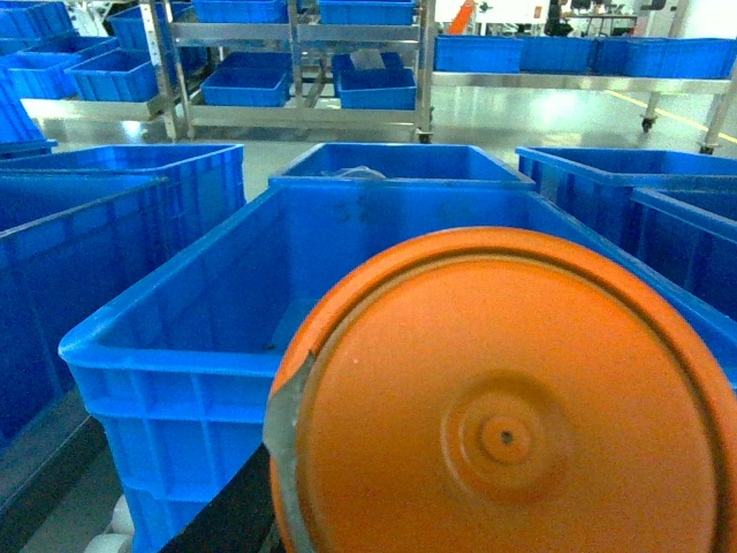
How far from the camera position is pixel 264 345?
51.4cm

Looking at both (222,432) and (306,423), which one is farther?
(222,432)

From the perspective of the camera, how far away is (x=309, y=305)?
0.625m

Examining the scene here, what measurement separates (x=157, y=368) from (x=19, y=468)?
0.245 meters

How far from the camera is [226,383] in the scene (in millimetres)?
201

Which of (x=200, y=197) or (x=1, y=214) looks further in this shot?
(x=200, y=197)

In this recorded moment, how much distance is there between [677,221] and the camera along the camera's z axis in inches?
20.28

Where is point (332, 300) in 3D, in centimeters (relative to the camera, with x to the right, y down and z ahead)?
(-0.8, 0.2, 8.1)

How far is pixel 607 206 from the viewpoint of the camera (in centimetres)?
64.3

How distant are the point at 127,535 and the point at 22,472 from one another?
0.337 feet

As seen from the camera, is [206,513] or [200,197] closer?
[206,513]

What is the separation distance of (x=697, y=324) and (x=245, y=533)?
0.945 ft

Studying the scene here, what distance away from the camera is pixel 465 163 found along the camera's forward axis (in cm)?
103.6

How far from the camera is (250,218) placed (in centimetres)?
44.6

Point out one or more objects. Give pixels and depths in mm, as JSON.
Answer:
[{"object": "orange cap", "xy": [507, 403], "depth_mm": 85}]

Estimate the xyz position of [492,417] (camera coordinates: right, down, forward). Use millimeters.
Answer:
(21, 24, 85)

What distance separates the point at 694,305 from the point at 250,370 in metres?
0.254

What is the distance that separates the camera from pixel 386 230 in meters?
0.604
